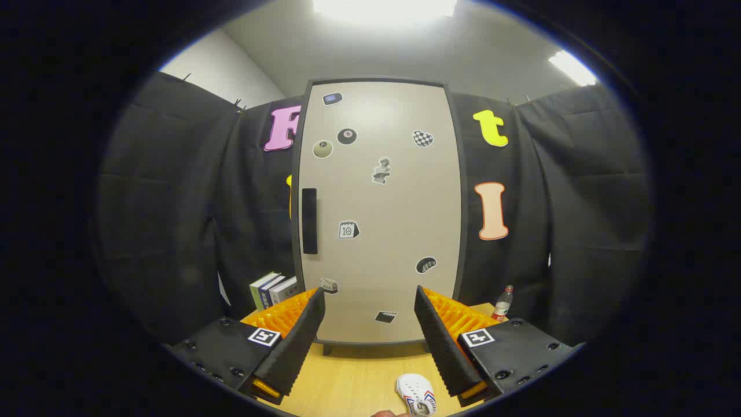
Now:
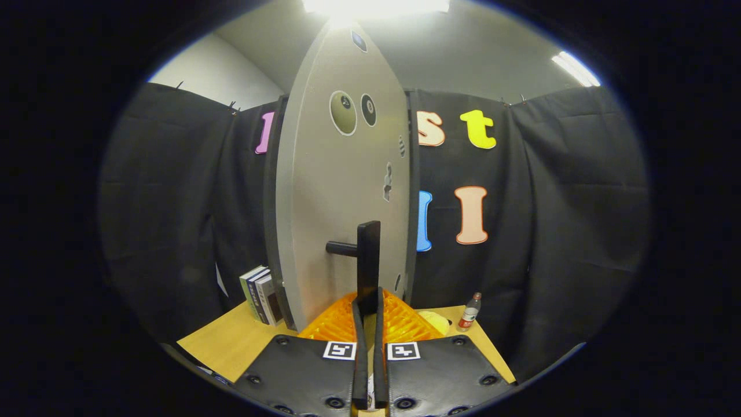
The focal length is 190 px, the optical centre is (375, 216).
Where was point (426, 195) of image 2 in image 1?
hidden
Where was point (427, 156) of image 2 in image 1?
hidden
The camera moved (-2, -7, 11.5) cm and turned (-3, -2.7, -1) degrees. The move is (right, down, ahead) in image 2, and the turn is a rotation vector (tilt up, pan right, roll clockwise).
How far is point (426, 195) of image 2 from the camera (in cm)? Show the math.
In image 1: hidden, so can't triangulate
Estimated depth ≈ 50.0 cm
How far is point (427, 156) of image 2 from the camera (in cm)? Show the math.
In image 1: hidden, so can't triangulate
Estimated depth ≈ 49.2 cm
